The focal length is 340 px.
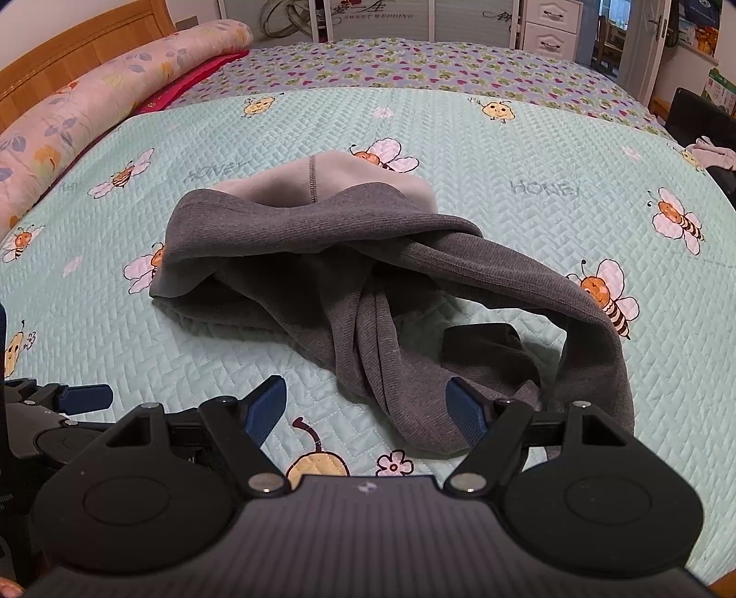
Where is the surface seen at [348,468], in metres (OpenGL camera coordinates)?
(-0.018, -0.137, -0.262)

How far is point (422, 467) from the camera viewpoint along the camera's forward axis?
0.258 m

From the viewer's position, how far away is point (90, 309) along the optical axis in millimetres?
382

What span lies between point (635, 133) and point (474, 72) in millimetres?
504

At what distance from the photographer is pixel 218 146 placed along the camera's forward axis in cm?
61.2

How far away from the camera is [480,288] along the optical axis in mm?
252

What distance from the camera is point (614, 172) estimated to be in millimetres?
503

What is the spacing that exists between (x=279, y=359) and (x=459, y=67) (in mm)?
1011

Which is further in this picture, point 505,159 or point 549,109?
point 549,109

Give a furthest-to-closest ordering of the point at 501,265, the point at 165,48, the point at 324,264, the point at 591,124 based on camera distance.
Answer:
the point at 165,48
the point at 591,124
the point at 324,264
the point at 501,265

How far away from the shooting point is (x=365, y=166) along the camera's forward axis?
1.052ft

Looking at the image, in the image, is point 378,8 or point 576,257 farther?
point 378,8

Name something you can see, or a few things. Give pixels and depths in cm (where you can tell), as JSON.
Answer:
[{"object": "crumpled grey garment", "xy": [359, 284], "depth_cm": 29.3}, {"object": "door", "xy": [644, 41]}, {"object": "white dresser", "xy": [549, 25]}, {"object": "long floral bolster", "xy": [92, 106]}, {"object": "mint bee-print quilt", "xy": [528, 221], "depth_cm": 42.2}, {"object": "flowered sheet", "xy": [391, 60], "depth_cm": 91.1}]

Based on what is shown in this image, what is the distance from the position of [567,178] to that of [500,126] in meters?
0.197

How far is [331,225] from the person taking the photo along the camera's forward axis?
0.246 m

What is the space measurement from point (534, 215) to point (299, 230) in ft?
1.120

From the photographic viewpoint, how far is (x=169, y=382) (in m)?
0.315

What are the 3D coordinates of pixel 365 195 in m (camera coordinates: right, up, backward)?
(-0.004, 0.090, -0.279)
